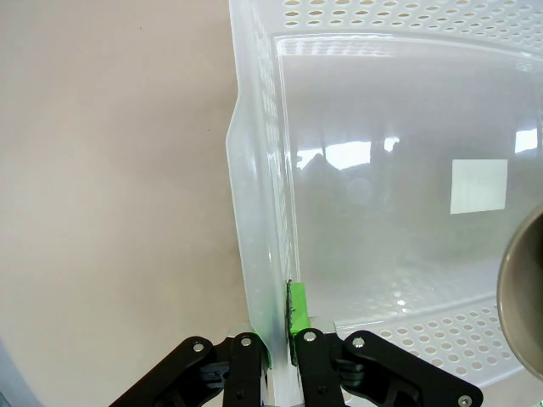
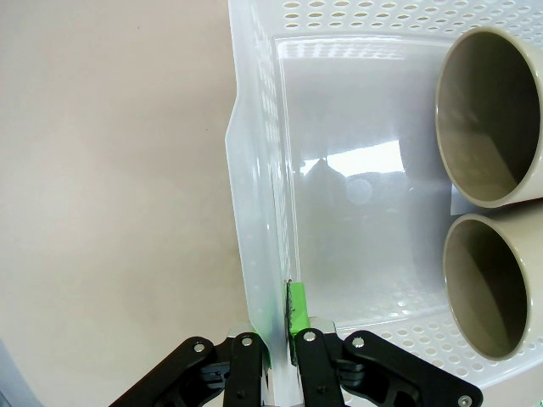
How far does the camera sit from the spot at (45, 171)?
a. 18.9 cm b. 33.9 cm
a
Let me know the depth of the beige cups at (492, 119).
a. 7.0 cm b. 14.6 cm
b
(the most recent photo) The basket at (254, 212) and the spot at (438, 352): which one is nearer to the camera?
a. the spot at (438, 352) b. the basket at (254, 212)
b
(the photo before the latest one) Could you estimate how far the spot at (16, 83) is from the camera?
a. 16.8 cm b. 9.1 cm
a
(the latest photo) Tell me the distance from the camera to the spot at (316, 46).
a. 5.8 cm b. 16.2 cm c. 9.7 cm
b
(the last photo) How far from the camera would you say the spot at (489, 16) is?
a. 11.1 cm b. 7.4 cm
a
